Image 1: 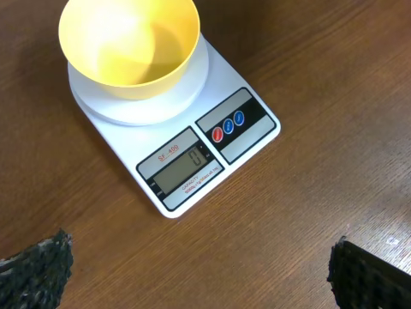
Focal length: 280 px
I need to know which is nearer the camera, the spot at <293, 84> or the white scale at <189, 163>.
the white scale at <189, 163>
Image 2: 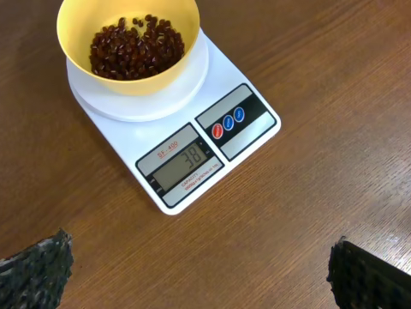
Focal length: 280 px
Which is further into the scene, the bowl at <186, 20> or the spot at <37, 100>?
It would be the spot at <37, 100>.
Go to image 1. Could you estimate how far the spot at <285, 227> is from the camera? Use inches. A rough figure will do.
Close to 11 inches.
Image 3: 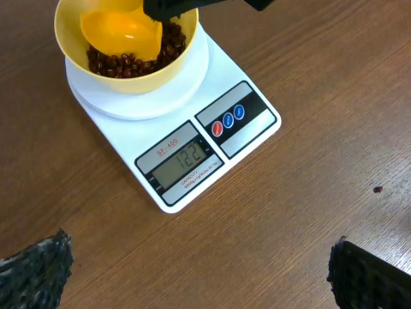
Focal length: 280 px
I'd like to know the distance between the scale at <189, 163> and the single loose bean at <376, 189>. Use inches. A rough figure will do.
Estimated: 8 inches.
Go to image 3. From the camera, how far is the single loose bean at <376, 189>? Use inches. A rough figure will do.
11 inches or so.
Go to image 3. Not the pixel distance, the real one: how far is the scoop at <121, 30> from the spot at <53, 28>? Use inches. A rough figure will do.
It's about 6 inches.
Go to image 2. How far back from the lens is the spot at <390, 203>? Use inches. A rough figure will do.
About 11 inches from the camera.
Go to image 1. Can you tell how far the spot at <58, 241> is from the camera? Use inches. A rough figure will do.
The camera is 3 inches from the spot at <58, 241>.
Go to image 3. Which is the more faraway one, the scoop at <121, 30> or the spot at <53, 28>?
The spot at <53, 28> is farther.
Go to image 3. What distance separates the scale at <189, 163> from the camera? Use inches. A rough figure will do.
11 inches, roughly.
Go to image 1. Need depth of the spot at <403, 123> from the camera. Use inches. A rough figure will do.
12 inches from the camera.
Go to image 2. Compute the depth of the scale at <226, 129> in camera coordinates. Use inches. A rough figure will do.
Depth: 11 inches.
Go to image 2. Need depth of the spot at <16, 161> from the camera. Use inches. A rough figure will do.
I'd estimate 11 inches.
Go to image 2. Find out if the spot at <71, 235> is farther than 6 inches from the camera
Yes
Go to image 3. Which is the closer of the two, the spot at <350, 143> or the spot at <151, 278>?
I'd say the spot at <151, 278>.
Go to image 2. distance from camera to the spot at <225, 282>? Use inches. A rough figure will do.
It's roughly 10 inches from the lens.
